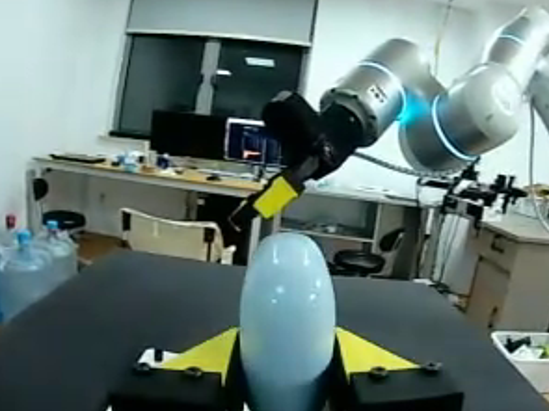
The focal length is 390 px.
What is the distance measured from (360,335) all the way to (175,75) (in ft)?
9.98

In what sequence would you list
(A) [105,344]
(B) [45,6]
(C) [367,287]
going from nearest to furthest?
(A) [105,344] → (C) [367,287] → (B) [45,6]

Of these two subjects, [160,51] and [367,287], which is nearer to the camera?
[367,287]

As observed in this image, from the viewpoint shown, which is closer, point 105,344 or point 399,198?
point 105,344

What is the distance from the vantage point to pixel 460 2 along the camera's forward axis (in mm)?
2731

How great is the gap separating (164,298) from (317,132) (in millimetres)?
347

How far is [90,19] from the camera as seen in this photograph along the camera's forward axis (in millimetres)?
2746

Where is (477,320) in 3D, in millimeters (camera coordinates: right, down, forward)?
(1078, 632, 1838)

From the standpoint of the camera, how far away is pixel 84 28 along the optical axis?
2.71 meters

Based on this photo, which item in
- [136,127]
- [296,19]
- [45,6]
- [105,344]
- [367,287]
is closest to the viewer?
[105,344]

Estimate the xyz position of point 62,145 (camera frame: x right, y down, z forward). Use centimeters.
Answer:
(-169.2, -45.3, 277.2)

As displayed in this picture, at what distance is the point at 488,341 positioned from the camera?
0.52 metres

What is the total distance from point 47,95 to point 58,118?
0.764 ft

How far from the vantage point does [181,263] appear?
0.76 meters

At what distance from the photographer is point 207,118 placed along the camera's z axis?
110.18 inches

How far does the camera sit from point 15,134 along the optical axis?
2163 mm

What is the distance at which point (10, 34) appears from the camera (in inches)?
73.70

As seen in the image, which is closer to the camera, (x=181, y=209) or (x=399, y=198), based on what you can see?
(x=399, y=198)

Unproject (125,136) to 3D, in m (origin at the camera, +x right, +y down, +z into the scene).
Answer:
(-1.252, -0.566, 3.090)

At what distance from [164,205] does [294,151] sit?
269.0cm

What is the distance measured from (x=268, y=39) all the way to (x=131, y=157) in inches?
56.98

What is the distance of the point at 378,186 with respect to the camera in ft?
9.67

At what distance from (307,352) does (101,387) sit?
0.33 m
